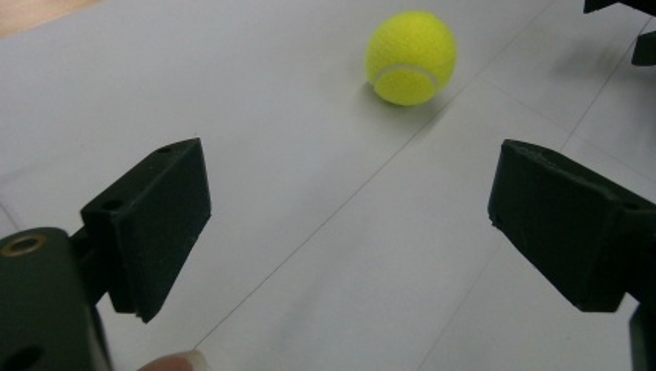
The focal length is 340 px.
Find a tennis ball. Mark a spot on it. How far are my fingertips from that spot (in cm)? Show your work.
Where the fingertips would meet: pixel (342, 171), depth ~ 10.8 cm
Tennis ball: pixel (410, 53), depth ~ 22.3 cm
Ahead = object depth - fingertip depth = 22.3 - 10.8 = 11.5 cm
Right of the fingertips ~ 5.0 cm
Down from the fingertips ~ -8.4 cm
Total distance = sqrt(ahead**2 + right**2 + down**2) = sqrt(11.5**2 + 5.0**2 + (-8.4)**2) = 15.1 cm
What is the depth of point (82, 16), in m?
0.297
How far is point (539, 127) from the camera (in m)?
0.278
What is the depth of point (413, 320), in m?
0.186
